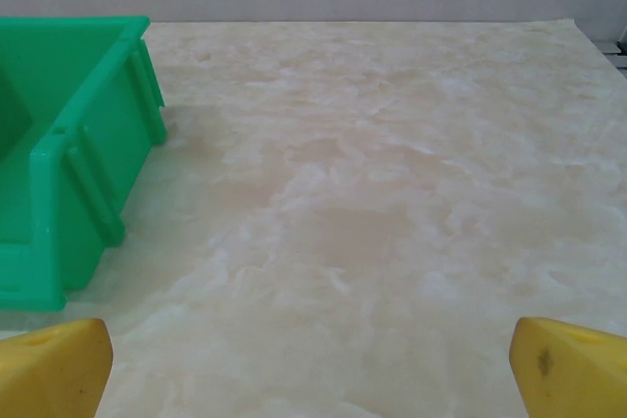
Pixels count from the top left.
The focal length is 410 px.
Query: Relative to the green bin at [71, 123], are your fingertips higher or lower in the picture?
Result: lower
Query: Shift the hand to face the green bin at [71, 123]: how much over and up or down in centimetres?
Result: 10.6 left / 1.9 up
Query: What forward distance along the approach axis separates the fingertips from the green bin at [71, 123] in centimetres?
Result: 10.6
